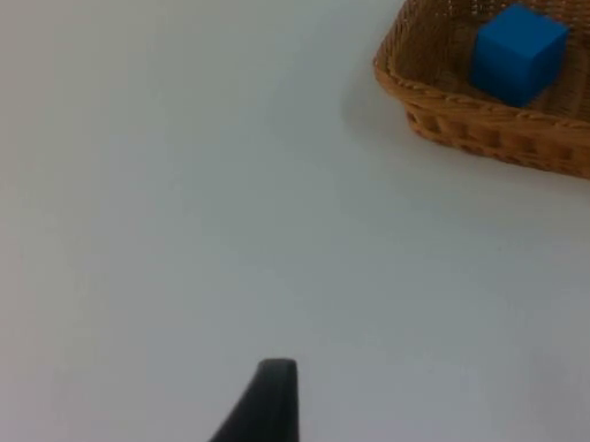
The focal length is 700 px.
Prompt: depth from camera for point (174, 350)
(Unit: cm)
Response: 44.8

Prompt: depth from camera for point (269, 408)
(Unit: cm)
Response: 9.8

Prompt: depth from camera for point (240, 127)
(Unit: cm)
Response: 57.2

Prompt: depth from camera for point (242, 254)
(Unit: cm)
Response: 49.1

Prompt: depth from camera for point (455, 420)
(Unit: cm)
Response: 40.7

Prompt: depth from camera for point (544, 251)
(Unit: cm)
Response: 47.6

